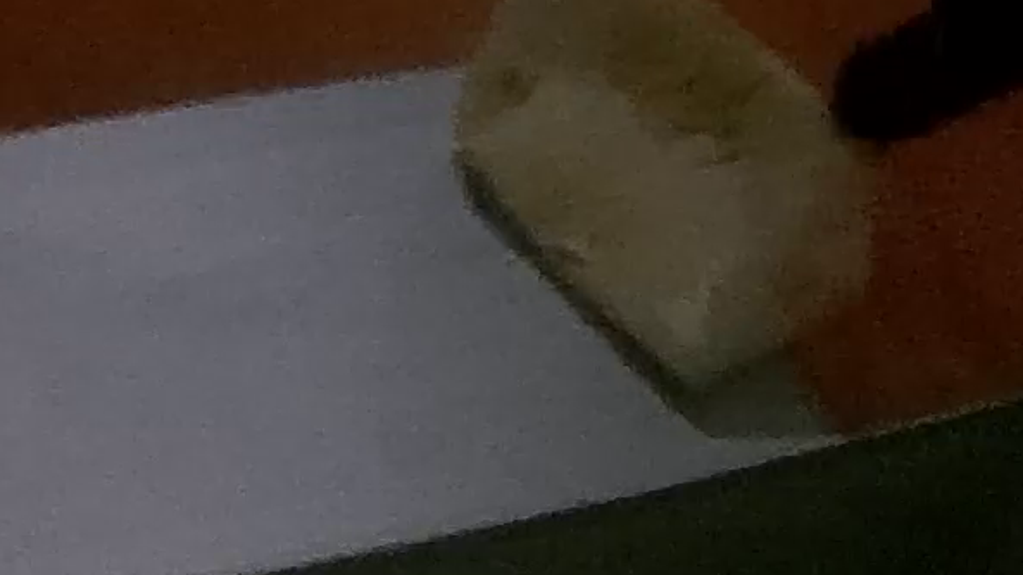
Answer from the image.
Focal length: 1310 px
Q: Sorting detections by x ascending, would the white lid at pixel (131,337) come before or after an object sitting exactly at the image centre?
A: before
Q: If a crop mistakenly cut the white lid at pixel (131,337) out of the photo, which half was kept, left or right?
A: right
